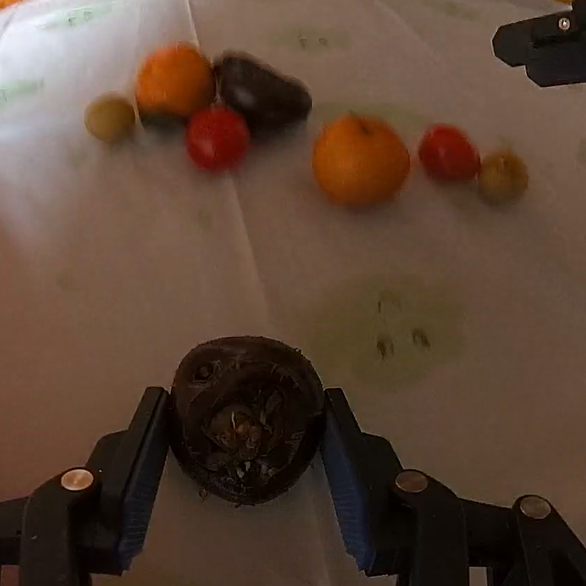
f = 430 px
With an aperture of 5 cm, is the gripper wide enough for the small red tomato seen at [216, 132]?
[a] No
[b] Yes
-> b
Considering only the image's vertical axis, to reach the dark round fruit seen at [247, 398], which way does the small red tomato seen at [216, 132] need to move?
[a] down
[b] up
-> a
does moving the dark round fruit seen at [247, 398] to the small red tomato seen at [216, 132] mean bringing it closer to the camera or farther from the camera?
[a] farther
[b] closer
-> a
